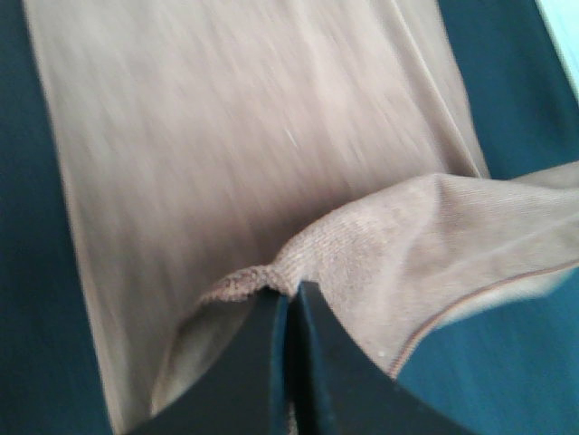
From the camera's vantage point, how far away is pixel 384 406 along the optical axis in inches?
2.57

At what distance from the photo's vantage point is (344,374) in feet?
0.246

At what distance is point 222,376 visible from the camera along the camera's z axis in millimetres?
75

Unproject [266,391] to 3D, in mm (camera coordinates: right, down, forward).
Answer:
(-3, 30, 70)

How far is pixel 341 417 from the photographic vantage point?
6.2cm

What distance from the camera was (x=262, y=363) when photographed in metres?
0.079

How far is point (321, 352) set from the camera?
8.2 cm

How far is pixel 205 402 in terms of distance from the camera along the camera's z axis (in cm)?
6.6

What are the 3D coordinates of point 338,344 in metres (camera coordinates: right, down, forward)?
(0.010, 0.028, 0.085)

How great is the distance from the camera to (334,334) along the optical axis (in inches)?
3.51

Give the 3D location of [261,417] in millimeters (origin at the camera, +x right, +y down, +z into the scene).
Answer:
(-4, 30, 62)

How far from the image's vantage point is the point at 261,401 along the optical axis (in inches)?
2.61
